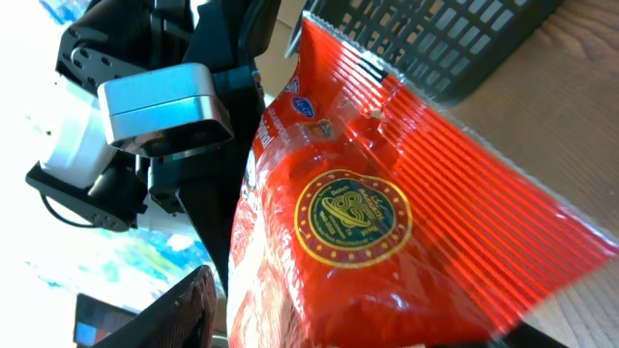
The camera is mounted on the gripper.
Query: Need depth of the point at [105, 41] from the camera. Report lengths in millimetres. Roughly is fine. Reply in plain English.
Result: It's 197 mm away.
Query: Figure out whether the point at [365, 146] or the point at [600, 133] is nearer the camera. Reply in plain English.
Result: The point at [365, 146] sits closer.
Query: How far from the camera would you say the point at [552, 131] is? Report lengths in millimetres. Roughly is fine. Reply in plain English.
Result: Somewhere near 337 mm.
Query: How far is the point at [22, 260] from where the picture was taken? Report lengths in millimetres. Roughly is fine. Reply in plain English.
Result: 1412 mm.
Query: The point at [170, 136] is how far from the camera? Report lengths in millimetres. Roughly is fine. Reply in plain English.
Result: 123 mm, roughly.
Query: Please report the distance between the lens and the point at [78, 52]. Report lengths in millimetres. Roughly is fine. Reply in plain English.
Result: Approximately 199 mm.
